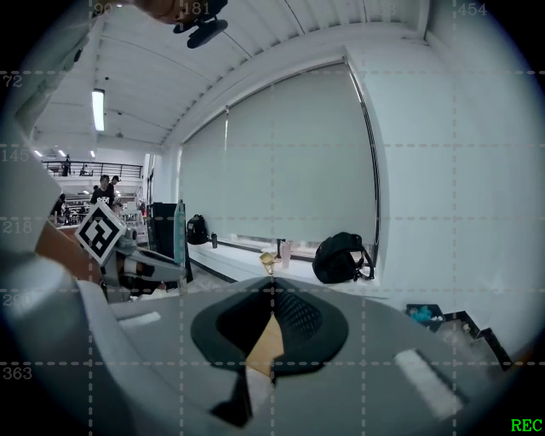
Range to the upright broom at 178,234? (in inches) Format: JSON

{"result_in": 8.2}

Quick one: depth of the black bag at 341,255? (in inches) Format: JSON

{"result_in": 31.4}

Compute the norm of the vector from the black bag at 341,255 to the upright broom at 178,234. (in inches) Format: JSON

{"result_in": 35.2}

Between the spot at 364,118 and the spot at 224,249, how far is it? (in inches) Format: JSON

{"result_in": 85.3}

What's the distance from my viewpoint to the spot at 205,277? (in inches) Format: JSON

{"result_in": 63.4}

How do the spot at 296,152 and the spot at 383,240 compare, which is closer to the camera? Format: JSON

{"result": "spot at 383,240"}

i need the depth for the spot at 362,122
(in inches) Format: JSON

{"result_in": 33.3}

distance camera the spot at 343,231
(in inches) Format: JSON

{"result_in": 37.8}

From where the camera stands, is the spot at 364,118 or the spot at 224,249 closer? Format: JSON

{"result": "spot at 364,118"}

